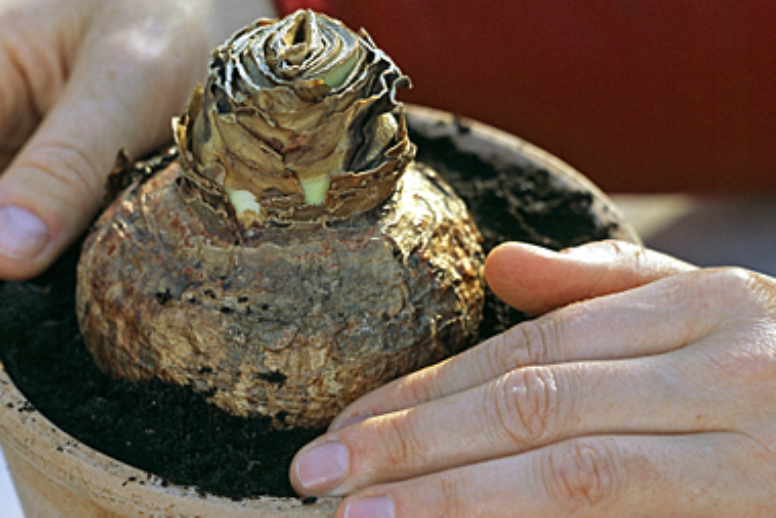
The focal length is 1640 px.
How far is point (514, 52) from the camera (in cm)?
53.2
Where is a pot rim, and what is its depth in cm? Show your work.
Location: (140, 482)
Edge pixels: (23, 457), (613, 205)
Size in the image = √((613 - 23)² + (457 - 205)²) = 642 px
Actual size ≈ 14.3 cm
Depth = focal length × actual size / size in the image = 1640 × 14.3 / 642 = 36.5 cm
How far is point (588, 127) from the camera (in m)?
0.553
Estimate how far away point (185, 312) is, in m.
0.381
